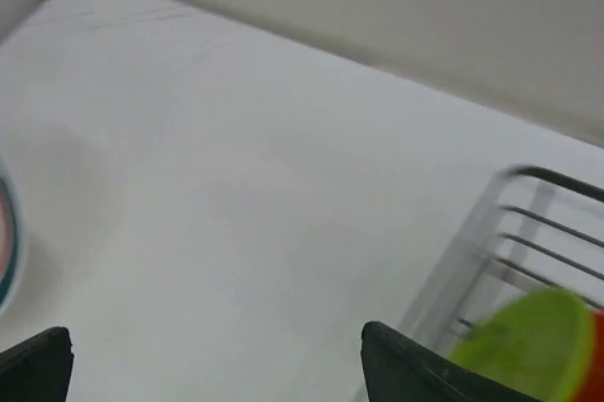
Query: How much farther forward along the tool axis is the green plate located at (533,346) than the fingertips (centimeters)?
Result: Roughly 6.5 cm ahead of the tips.
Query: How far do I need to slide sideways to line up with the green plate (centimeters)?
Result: It comes to 17.5 cm right.
